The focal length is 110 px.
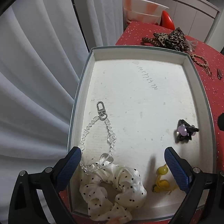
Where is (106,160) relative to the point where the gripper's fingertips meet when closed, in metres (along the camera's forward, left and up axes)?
(0.004, 0.021, -0.023)

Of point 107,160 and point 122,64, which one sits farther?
point 122,64

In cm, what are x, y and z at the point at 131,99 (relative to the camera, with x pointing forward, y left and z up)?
(17.0, -3.1, 2.0)

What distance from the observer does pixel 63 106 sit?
0.358 m

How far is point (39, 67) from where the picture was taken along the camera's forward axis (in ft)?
0.648

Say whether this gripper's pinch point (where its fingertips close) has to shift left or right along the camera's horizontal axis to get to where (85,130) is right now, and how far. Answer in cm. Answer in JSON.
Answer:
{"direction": "left", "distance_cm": 5.5}

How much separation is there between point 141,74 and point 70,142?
0.544ft

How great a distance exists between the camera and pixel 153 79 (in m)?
0.182

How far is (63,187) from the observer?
0.208 feet

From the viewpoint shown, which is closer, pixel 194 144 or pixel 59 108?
pixel 194 144

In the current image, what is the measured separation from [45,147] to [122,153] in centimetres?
32.8

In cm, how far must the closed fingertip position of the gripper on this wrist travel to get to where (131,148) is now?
2.3

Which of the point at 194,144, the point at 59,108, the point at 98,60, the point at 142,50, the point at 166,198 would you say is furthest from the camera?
the point at 59,108

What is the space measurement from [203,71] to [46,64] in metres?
0.421

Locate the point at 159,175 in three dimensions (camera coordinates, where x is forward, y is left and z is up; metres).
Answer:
(0.120, -0.065, -0.090)

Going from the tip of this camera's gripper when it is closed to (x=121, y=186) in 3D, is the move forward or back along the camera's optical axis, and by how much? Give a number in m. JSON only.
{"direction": "back", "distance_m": 0.028}

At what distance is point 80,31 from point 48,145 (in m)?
0.446

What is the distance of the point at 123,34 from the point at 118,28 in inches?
22.65

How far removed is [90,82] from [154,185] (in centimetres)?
20.5

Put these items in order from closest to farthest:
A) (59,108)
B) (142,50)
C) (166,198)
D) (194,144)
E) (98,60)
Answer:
(166,198), (194,144), (142,50), (98,60), (59,108)

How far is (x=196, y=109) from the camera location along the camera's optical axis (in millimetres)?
150

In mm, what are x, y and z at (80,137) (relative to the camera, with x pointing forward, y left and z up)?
(156, 49, -37)

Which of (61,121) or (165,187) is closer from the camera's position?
(165,187)

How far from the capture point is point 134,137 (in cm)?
14.8

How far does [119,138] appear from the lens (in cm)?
15.0

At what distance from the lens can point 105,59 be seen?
0.213m

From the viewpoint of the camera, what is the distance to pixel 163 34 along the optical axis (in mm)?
204
